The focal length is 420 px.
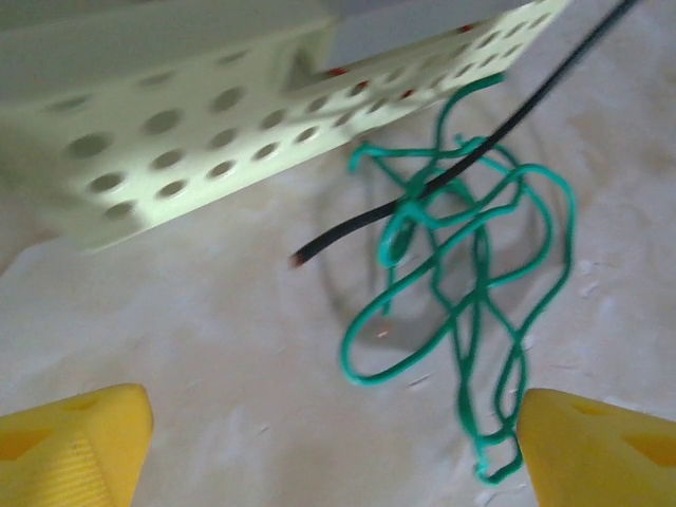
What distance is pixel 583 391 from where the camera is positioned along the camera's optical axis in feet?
0.492

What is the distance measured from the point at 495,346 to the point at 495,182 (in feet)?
0.229

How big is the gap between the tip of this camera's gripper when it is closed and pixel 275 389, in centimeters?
3.6

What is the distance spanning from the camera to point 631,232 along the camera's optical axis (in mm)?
183

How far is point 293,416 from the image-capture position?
123mm

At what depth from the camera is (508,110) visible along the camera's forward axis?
19.1 centimetres

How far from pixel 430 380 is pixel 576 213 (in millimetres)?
103

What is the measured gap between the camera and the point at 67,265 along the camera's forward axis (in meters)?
0.122

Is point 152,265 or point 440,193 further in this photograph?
point 440,193

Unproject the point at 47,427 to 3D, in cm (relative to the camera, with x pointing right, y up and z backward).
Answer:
(-4.9, -3.0, -7.1)

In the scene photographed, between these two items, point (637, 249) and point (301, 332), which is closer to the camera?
point (301, 332)

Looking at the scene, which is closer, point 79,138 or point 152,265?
point 79,138

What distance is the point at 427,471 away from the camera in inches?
5.01

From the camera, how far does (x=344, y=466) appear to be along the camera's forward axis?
0.401 feet

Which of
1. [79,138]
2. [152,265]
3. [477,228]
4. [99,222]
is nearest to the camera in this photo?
[79,138]

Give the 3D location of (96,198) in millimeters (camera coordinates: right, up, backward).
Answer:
(-55, 14, -96)

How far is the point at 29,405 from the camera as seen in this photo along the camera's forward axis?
0.355 ft

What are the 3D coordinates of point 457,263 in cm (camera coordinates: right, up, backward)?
(4.8, -0.2, -15.6)

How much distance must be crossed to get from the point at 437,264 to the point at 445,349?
0.097 ft

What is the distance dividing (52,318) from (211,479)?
64 millimetres

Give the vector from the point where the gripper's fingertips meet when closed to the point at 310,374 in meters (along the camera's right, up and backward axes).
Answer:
(-0.007, -0.002, -0.035)

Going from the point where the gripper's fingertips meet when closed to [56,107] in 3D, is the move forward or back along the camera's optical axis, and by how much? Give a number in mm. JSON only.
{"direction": "back", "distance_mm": 29}

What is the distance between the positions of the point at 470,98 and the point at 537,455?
153 millimetres

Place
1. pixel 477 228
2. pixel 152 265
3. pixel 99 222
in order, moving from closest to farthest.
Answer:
pixel 99 222
pixel 152 265
pixel 477 228

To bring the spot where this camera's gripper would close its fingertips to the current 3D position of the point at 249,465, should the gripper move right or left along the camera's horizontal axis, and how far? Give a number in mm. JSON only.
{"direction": "left", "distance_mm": 24}

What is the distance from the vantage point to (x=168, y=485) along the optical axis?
110mm

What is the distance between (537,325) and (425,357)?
0.160ft
